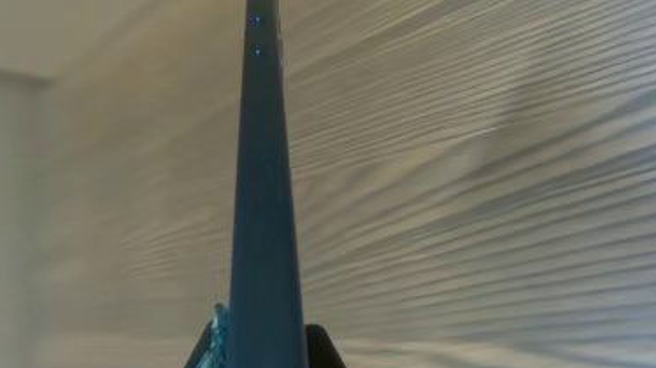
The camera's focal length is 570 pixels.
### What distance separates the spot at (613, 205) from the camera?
Approx. 295 millimeters.

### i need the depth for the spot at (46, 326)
Approx. 794 millimeters.

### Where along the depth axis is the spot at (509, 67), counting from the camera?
Approx. 337 millimeters.

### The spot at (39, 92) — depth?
Approx. 867 millimeters.

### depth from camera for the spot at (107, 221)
Approx. 681 millimeters.

